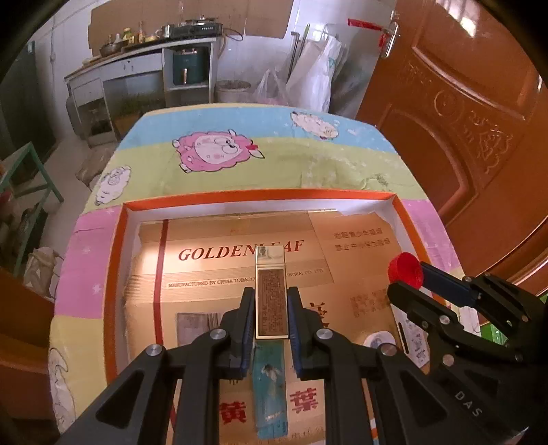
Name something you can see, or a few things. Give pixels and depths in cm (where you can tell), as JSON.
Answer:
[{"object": "flat teal rectangular packet", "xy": [271, 390], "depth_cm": 11.8}, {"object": "brown panelled door", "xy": [459, 137]}, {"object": "brown printed panel", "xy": [271, 294], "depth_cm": 11.4}]

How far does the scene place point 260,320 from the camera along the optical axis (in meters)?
0.11

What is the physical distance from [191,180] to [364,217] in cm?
20.8

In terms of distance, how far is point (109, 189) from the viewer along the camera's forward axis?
206 mm

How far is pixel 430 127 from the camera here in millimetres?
443

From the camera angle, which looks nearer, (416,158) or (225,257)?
(225,257)

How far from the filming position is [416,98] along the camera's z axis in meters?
0.46

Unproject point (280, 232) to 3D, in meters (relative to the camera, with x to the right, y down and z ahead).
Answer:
(0.008, -0.007, 0.202)

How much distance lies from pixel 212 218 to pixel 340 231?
0.431ft

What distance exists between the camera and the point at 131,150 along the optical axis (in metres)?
0.25

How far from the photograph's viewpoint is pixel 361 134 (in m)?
0.38

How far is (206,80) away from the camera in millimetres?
1110

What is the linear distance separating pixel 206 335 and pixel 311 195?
165 mm

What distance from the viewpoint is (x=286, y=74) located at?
1.34 m

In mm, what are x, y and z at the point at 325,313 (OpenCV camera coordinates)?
(44, 61, 163)

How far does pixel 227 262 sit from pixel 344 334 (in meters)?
0.12

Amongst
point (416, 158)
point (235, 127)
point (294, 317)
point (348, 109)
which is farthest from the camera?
point (348, 109)

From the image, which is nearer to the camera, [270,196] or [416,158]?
[270,196]
